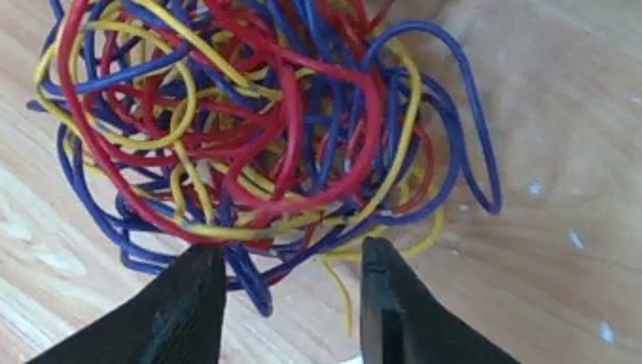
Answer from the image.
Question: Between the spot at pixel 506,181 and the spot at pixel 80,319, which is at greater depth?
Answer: The spot at pixel 80,319.

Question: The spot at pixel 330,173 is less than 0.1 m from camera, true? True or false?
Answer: False.

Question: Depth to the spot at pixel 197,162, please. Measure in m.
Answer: 0.163 m.

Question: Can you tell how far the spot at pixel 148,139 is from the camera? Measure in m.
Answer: 0.162 m.

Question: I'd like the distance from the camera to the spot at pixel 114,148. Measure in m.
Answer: 0.165 m.

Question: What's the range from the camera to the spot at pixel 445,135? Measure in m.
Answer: 0.183 m.

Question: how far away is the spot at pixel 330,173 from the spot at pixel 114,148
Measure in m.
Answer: 0.044 m.

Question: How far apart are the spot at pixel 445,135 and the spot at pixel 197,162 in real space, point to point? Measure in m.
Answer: 0.057 m.

